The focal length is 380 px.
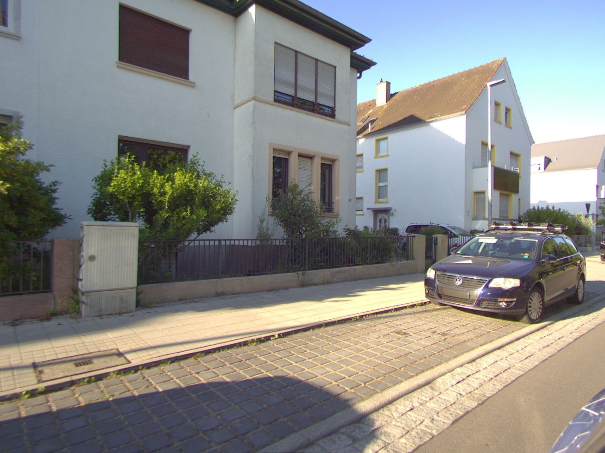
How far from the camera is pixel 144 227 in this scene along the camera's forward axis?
287 inches

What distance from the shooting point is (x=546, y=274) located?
253 inches

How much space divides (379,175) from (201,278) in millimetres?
18892

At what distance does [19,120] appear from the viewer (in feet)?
21.0

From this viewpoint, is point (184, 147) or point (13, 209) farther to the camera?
point (184, 147)

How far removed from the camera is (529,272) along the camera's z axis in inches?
238

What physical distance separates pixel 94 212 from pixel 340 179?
7637 millimetres

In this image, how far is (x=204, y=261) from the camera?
10.3 meters

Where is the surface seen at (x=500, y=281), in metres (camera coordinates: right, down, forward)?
(3.11, 0.84, 6.02)

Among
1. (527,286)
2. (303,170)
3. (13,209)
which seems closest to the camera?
(13,209)

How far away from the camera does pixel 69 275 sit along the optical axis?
18.1 feet

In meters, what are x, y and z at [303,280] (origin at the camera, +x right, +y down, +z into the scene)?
(0.03, 1.19, 8.60)

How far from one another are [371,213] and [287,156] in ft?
49.1

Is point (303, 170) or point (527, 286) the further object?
point (303, 170)

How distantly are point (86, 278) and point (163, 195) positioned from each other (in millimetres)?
1930

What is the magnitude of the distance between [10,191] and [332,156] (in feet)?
28.7

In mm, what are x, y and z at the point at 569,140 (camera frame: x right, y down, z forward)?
(31080, -9651, 44508)

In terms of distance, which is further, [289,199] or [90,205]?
[289,199]

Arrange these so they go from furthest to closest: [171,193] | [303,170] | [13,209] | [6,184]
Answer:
1. [303,170]
2. [171,193]
3. [13,209]
4. [6,184]

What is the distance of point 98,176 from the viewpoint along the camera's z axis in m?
6.55

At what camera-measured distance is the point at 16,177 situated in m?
5.30

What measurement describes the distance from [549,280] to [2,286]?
913cm

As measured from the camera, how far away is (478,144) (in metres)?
21.4
